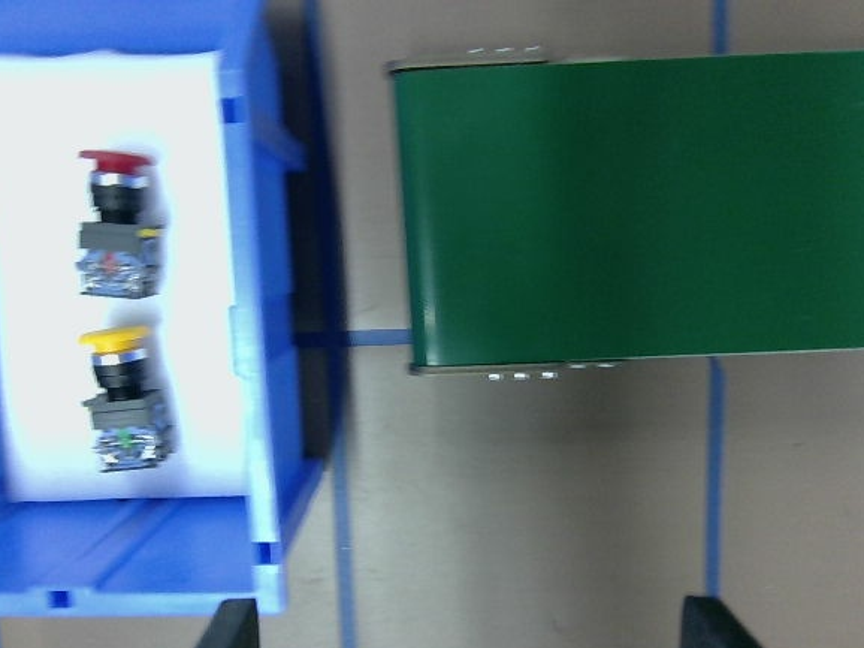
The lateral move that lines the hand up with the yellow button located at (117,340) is 0.180 m left.
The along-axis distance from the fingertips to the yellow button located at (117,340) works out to 0.221 m.
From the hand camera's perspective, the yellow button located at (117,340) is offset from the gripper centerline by 0.044 m up.
